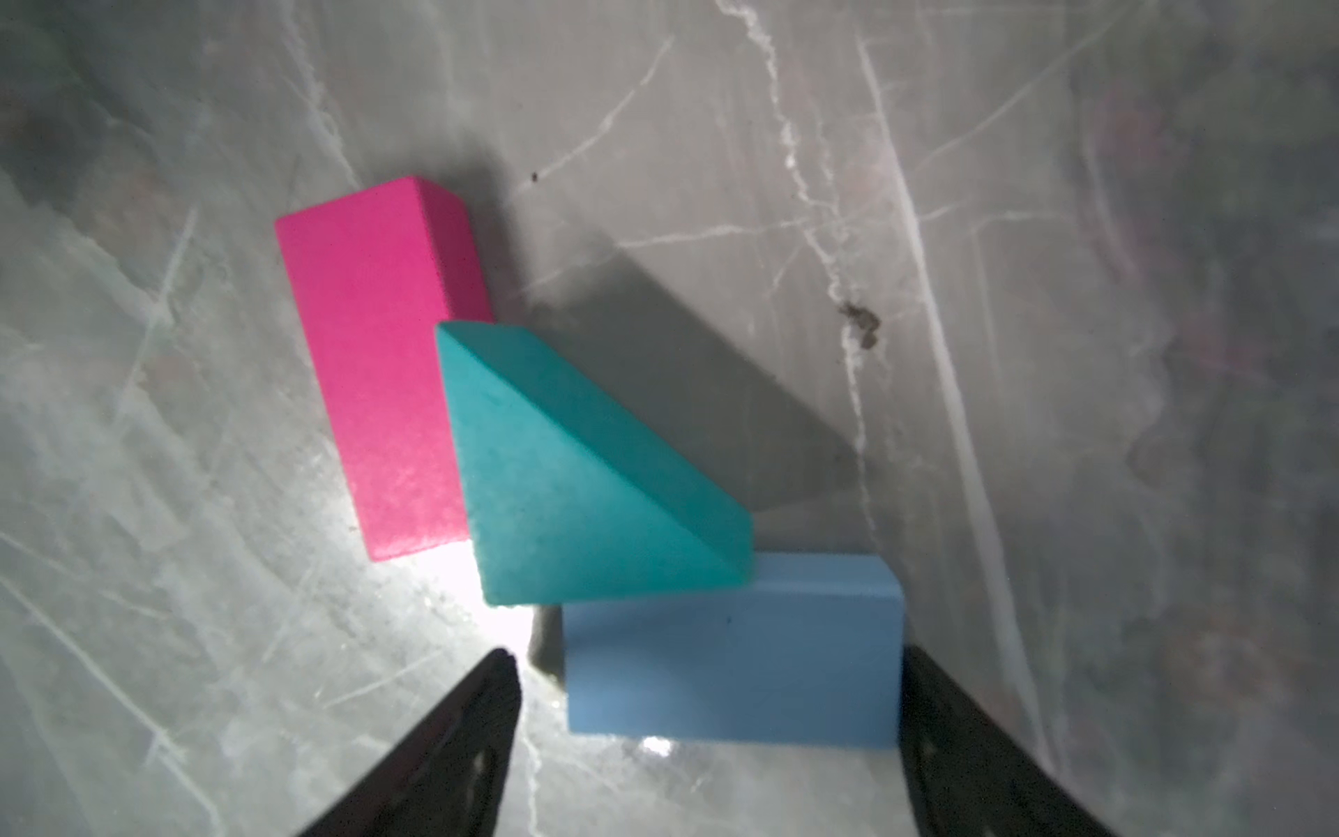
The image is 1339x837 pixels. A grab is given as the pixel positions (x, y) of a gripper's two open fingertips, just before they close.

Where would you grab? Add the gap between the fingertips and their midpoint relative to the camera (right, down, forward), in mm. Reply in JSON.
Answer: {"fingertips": [[369, 564], [601, 308]], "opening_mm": 67, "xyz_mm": [-38, 5, 89]}

